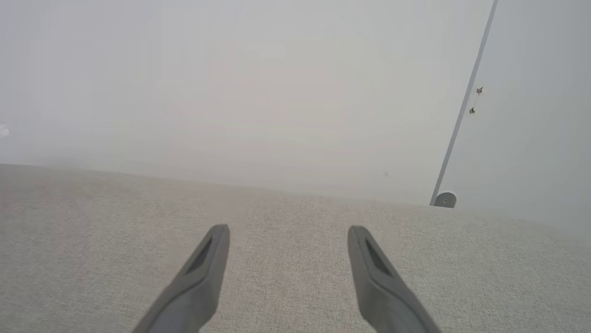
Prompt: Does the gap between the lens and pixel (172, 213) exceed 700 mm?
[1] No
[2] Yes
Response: [1]

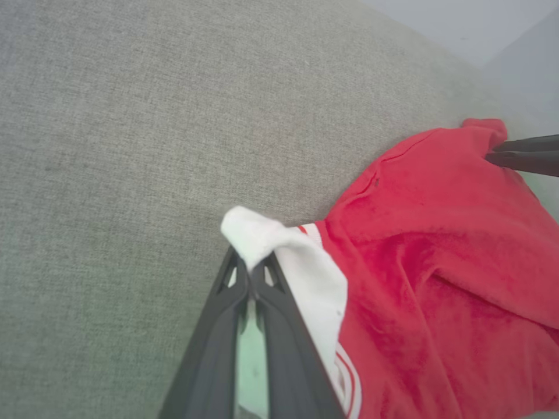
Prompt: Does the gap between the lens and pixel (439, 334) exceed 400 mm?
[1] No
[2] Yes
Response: [1]

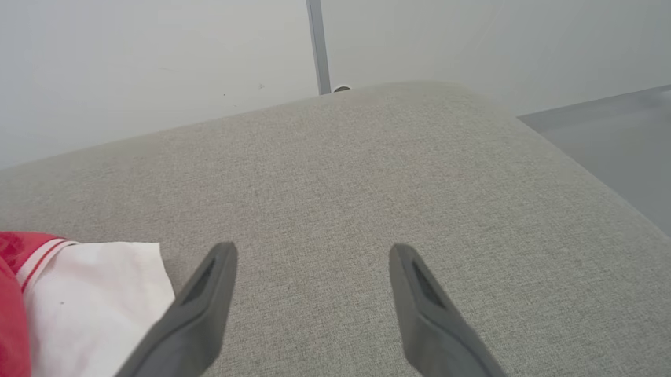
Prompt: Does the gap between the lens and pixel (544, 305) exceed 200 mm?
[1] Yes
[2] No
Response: [1]

